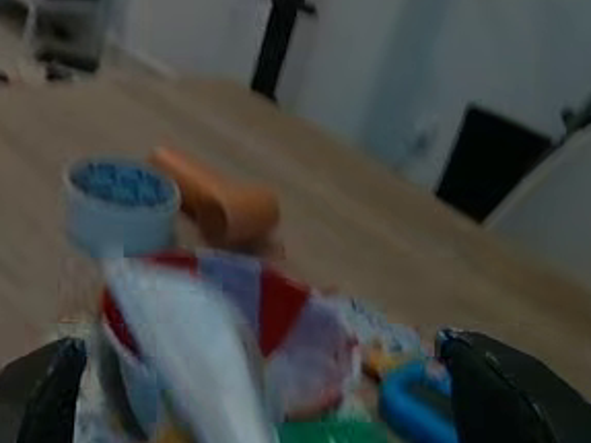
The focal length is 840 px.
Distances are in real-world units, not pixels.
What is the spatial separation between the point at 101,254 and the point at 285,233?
0.16m

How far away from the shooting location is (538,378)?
0.10 meters

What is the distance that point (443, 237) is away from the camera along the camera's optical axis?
733 mm

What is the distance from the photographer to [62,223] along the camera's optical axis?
564mm

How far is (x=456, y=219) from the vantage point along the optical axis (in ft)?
2.55

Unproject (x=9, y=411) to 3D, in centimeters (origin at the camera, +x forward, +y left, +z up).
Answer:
(8.5, 3.0, -2.0)

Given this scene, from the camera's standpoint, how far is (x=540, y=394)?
95 mm

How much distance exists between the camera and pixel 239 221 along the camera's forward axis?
0.59 m

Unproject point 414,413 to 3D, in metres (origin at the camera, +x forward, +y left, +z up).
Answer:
(0.469, -0.064, -0.105)

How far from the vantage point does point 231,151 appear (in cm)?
77.2

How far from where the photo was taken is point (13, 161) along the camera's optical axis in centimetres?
62.6

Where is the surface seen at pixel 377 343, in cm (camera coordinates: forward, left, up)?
(53.8, -5.0, -7.6)

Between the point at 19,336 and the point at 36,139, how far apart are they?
10.73 inches

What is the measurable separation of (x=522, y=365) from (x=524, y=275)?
2.080 ft

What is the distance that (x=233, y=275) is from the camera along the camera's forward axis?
0.44 m
